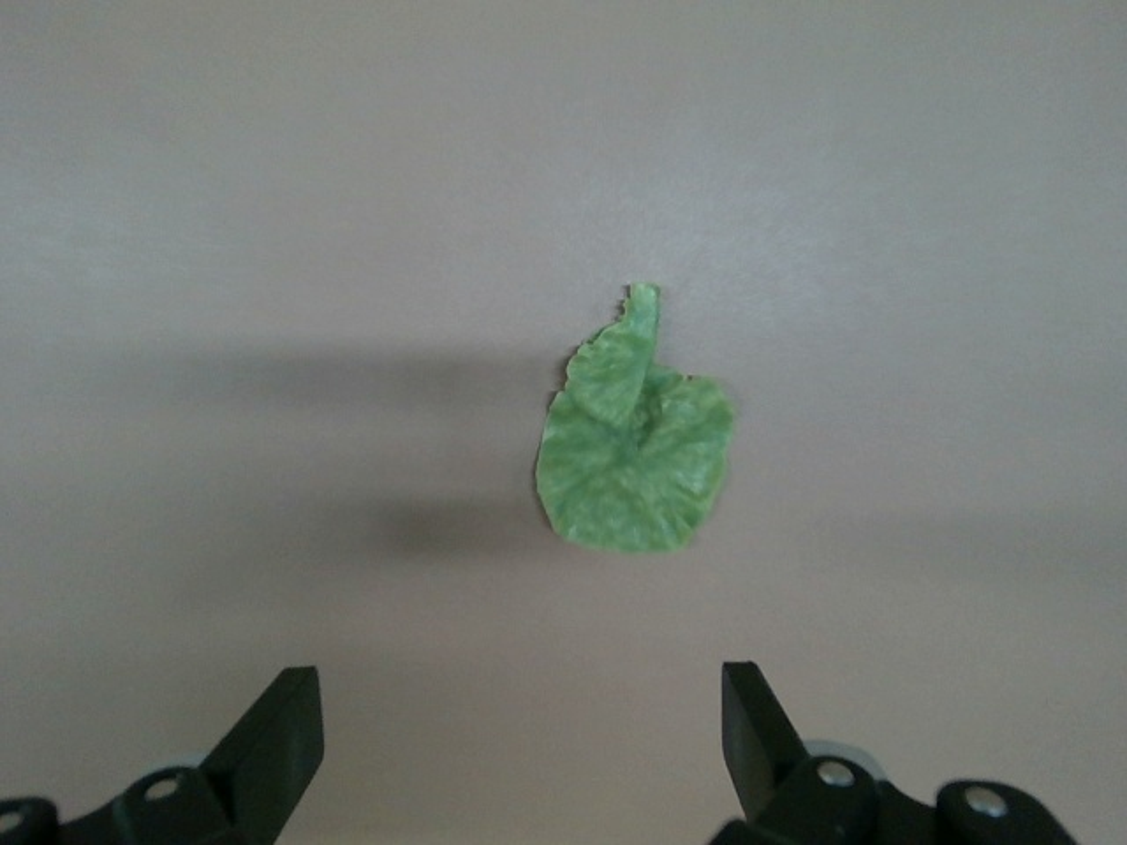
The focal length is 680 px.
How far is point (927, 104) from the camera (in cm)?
35.8
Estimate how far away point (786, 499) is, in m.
0.396
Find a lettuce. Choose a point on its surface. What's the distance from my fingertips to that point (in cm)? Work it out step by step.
Where the fingertips would meet: at (522, 673), depth ≈ 16.4 cm
Lettuce: at (634, 448), depth ≈ 39.3 cm
Ahead = object depth - fingertip depth = 39.3 - 16.4 = 22.9 cm
Right of the fingertips ≈ 4.9 cm
Down from the fingertips ≈ -4.7 cm
Straight-line distance = √(ahead² + right² + down²) = √(22.9² + 4.9² + (-4.7)²) = 23.9 cm
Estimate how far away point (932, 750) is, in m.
0.420
